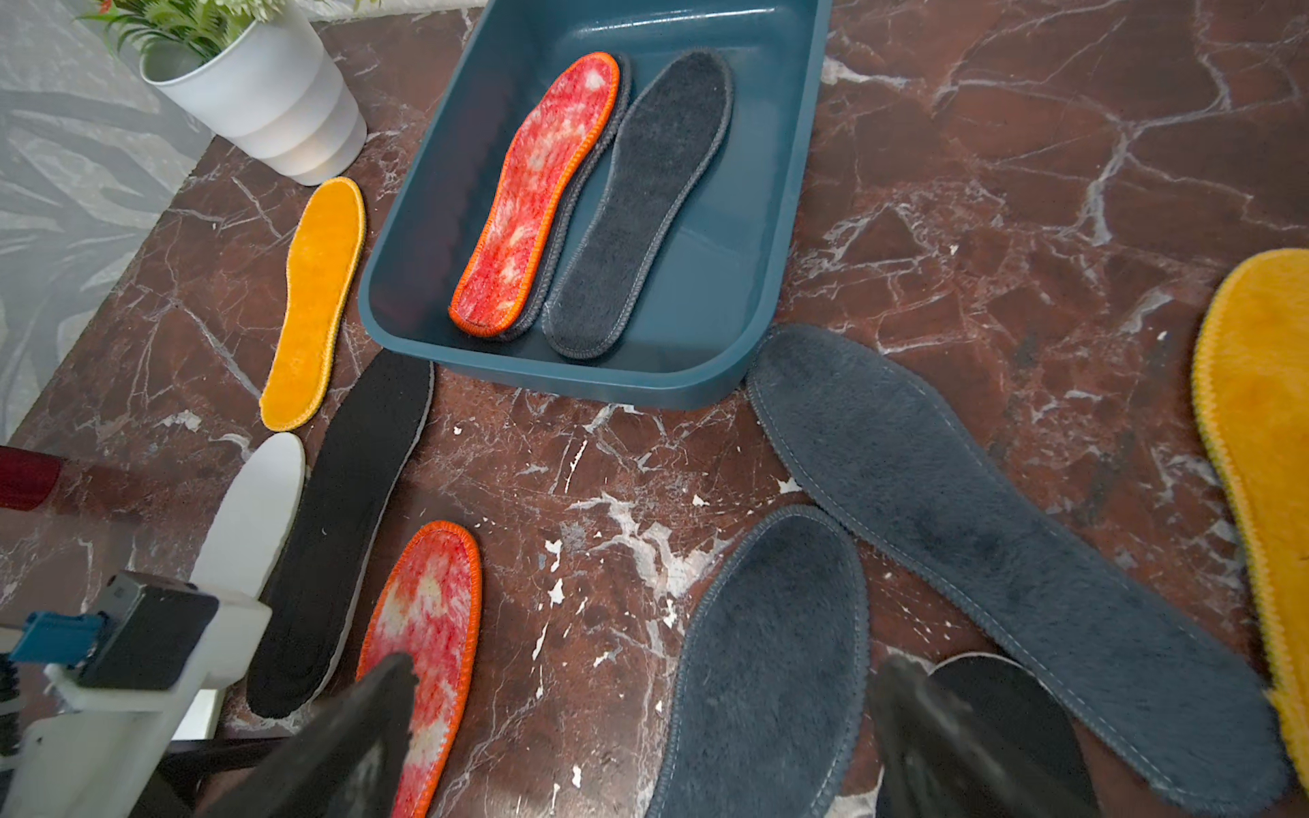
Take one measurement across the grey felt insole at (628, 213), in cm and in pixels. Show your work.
True size ≈ 25.4 cm
Edges: (555, 351), (715, 50)
Apparent size = √((715 − 555)² + (351 − 50)²) = 341 px
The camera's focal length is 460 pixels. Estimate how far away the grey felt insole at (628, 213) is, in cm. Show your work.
Depth = focal length × true size ÷ apparent size = 460 × 25.4 ÷ 341 = 34.3 cm
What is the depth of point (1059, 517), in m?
0.22
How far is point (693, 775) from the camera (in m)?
0.21
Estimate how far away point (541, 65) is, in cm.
39.4
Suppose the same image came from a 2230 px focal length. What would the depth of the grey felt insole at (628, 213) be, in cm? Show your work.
Depth = focal length × true size ÷ apparent size = 2230 × 25.4 ÷ 341 = 166.1 cm
